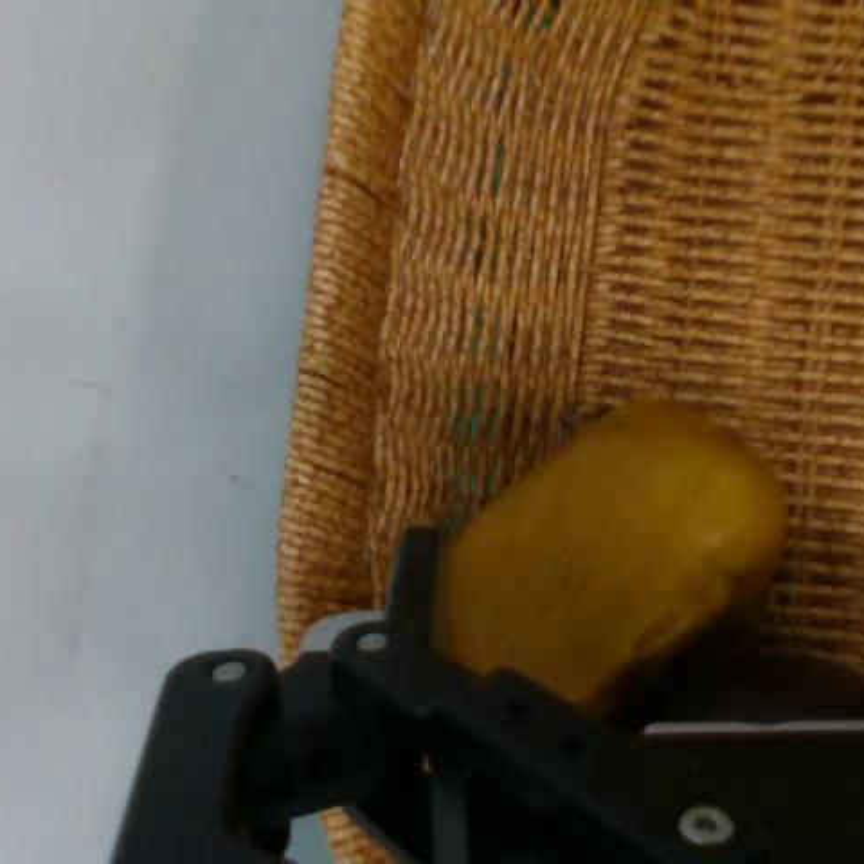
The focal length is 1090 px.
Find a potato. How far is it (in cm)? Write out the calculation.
Position in the image: (618, 549)
Endpoints: (534, 468), (677, 647)
Size in pixels = √((677 − 534)² + (647 − 468)²) = 229 px
True size ≈ 4.8 cm
Depth = focal length × true size ÷ size in pixels = 1090 × 4.8 ÷ 229 = 22.8 cm
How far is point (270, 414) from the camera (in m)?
0.34
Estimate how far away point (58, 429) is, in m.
0.36
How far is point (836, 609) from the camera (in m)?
0.26
